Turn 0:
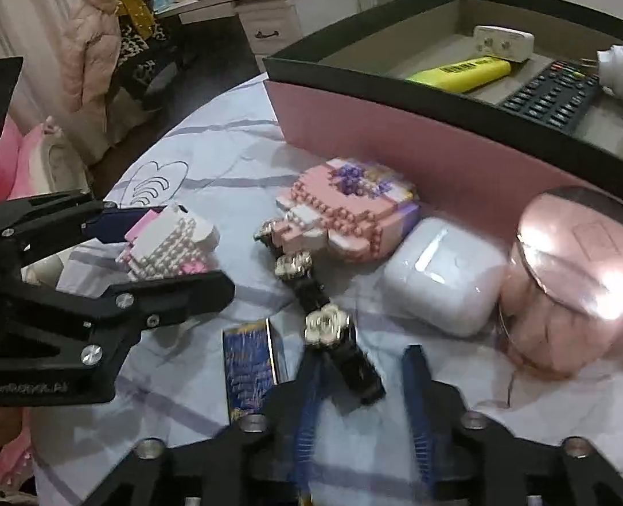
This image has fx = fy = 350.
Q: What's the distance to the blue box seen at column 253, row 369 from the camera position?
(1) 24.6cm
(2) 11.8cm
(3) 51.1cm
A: (2)
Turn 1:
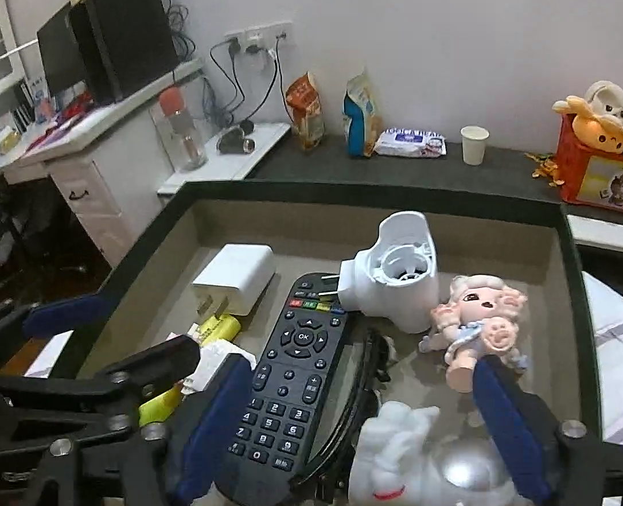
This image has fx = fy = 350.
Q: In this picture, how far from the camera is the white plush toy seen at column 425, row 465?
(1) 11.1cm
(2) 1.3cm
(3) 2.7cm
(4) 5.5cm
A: (1)
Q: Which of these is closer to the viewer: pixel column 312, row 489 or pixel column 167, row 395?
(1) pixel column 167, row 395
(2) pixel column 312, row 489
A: (2)
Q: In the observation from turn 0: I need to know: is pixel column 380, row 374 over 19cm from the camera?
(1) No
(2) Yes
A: (1)
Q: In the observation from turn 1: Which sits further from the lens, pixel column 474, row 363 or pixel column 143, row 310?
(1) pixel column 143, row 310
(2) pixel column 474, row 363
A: (1)
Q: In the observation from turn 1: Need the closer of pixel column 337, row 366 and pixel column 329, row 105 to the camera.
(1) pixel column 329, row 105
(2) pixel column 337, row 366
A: (2)
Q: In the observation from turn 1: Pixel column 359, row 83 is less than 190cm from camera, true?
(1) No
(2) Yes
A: (2)
